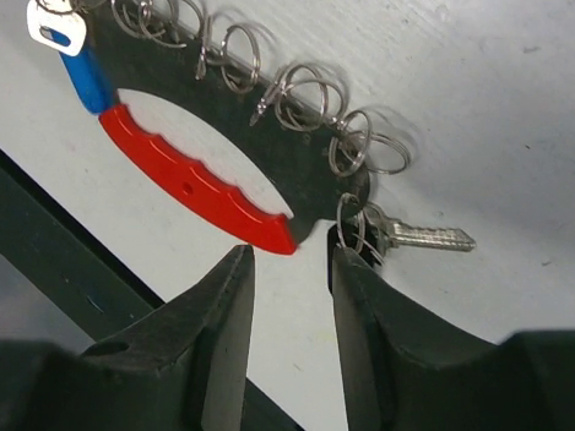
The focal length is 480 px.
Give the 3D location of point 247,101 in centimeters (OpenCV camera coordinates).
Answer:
(-1.5, -4.4, 18.3)

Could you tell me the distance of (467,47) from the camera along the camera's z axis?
132 mm

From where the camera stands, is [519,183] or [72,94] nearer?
[519,183]

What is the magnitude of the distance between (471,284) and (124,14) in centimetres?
17.4

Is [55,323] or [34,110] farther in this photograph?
[55,323]

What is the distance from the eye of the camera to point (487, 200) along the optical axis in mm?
156

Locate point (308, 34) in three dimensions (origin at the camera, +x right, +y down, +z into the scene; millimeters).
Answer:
(7, -60, 156)

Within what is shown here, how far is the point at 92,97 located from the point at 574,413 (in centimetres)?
24.2

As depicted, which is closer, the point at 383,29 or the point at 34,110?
the point at 383,29

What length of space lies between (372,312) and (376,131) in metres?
0.089

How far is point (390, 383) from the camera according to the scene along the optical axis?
0.061 meters

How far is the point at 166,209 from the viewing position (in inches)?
10.37

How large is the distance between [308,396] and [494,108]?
218 mm

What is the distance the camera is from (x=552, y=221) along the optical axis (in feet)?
0.484

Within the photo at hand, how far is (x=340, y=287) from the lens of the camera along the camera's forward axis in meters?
0.122

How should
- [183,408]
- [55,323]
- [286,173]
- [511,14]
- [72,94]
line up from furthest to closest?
[55,323], [72,94], [286,173], [511,14], [183,408]

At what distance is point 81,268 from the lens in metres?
0.377

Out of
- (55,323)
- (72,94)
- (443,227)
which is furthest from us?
(55,323)

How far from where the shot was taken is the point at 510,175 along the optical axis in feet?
0.481

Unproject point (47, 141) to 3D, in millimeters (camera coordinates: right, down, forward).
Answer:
(-145, -45, 292)

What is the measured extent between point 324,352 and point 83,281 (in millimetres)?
223

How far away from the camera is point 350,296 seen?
10.3 centimetres

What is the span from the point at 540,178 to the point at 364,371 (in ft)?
0.312
